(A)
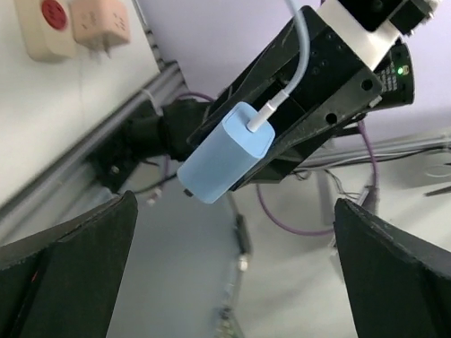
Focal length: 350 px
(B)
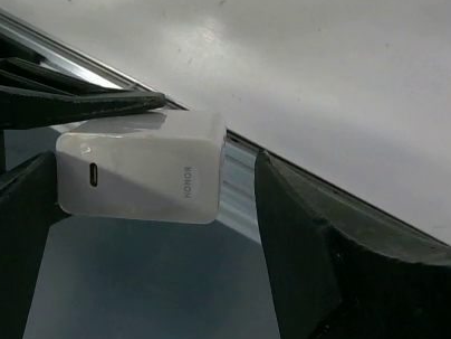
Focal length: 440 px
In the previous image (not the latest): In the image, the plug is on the left.
